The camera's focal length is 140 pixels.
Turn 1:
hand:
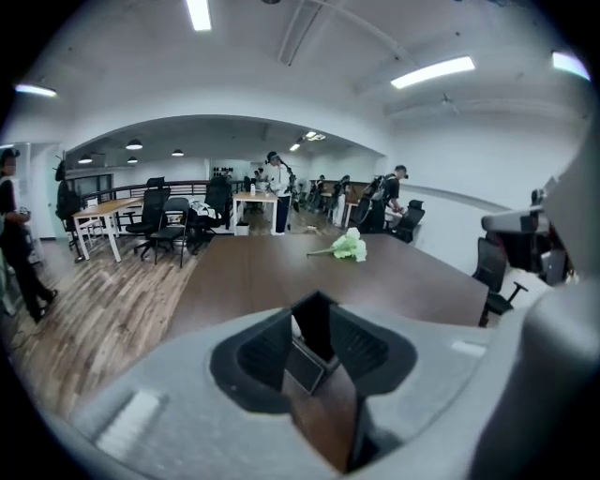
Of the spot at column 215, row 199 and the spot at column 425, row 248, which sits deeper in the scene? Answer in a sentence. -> From the camera's viewpoint, the farther of the spot at column 215, row 199 and the spot at column 425, row 248 is the spot at column 425, row 248.
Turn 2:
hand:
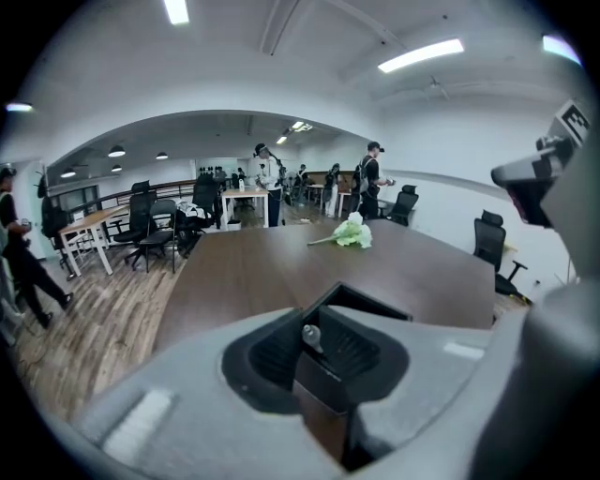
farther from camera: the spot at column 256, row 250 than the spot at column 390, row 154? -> nope
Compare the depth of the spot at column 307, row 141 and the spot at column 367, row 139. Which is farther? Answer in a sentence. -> Depth comparison of the spot at column 307, row 141 and the spot at column 367, row 139: the farther is the spot at column 307, row 141.
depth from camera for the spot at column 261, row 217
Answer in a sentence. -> Measured from the camera, the spot at column 261, row 217 is 3.51 m away.
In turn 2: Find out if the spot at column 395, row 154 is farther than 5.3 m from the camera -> nope
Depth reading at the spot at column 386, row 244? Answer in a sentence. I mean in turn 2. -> The estimated depth of the spot at column 386, row 244 from the camera is 0.61 m.
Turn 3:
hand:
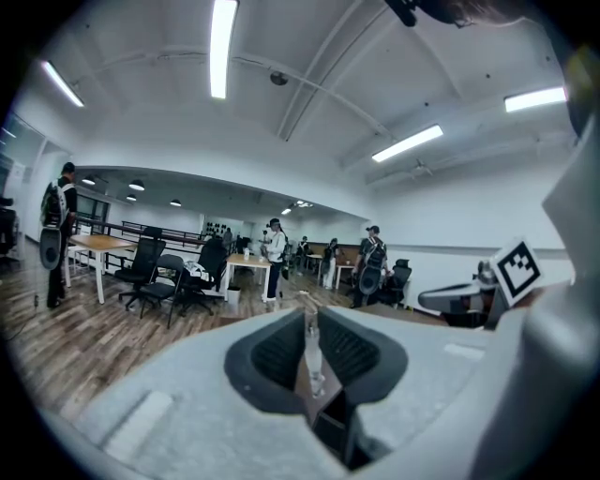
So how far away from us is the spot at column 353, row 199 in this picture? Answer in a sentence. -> The distance from the camera to the spot at column 353, row 199 is 3.53 m.
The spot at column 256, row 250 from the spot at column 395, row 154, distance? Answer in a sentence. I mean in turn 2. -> In the real scene, the spot at column 256, row 250 and the spot at column 395, row 154 are separated by 3.81 m, point to point.
